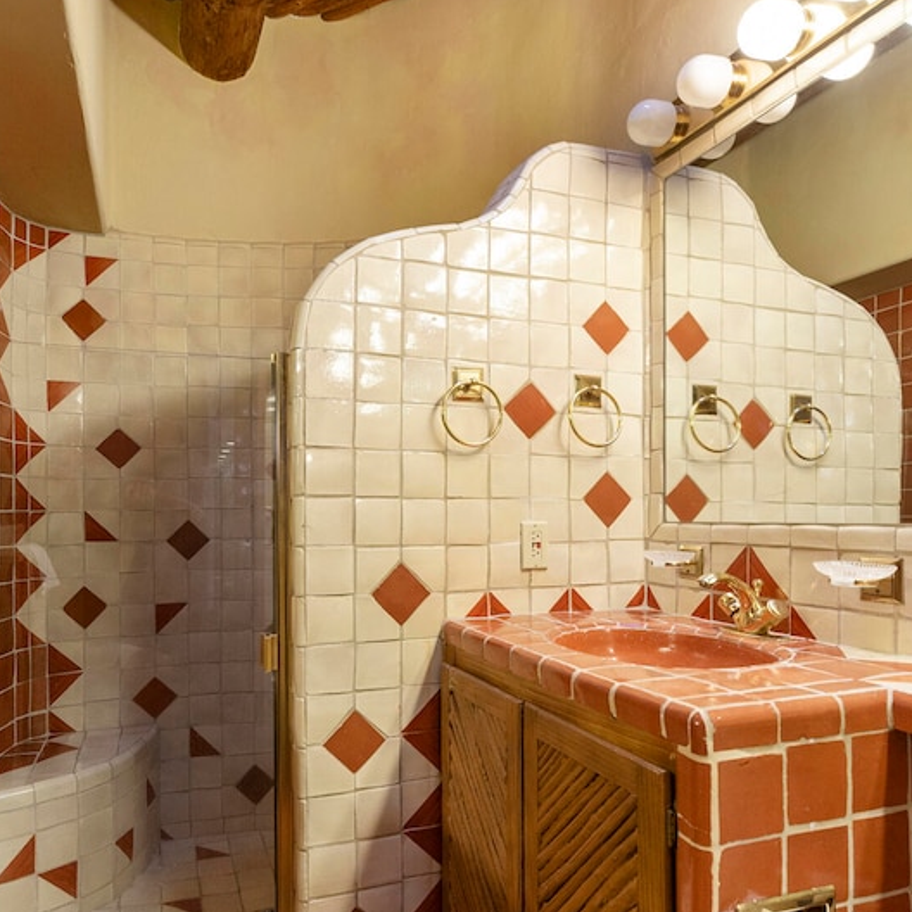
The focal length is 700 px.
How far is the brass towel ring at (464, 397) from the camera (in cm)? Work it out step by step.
Opposite edges: (463, 371), (463, 451)
Real size ≈ 17.7 cm
Size in the image = 451 − 371 = 80 px
Distance = focal length × real size / size in the image = 700 × 17.7 / 80 = 154.9 cm
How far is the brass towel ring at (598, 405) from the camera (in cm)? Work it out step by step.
Opposite edges: (594, 377), (594, 452)
Real size ≈ 17.9 cm
Size in the image = 452 − 377 = 75 px
Distance = focal length × real size / size in the image = 700 × 17.9 / 75 = 167.1 cm
